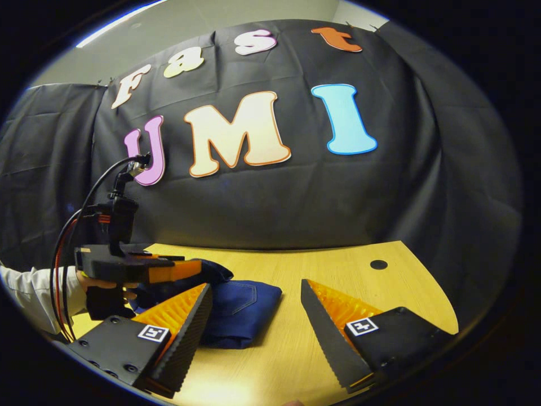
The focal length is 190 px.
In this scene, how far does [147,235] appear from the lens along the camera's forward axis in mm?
727

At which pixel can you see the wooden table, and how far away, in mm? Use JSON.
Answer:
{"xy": [322, 270], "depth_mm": 467}

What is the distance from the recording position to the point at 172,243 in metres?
0.717

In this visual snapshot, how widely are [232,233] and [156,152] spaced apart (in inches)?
18.94

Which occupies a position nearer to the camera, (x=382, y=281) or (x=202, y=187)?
(x=382, y=281)

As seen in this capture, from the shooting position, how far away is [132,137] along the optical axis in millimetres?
595

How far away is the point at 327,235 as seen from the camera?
603mm

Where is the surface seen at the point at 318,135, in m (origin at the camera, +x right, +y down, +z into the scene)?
(0.160, -0.250, 0.535)

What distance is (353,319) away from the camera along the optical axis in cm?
7.8

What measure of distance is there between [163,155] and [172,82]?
17.28 inches

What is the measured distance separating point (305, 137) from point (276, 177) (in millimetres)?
176

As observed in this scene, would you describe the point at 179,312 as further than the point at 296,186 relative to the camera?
No

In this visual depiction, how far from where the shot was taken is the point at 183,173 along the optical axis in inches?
23.66

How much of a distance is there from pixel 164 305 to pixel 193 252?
24.33 inches

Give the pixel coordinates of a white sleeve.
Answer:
(35, 292)

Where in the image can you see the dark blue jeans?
(239,309)

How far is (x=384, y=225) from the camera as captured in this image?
0.574 m

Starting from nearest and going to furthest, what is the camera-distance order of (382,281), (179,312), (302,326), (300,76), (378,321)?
(378,321)
(179,312)
(302,326)
(382,281)
(300,76)

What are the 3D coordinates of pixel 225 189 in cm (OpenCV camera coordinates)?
(-15.1, -5.4, 59.4)

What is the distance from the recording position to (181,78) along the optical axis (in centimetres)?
55.5
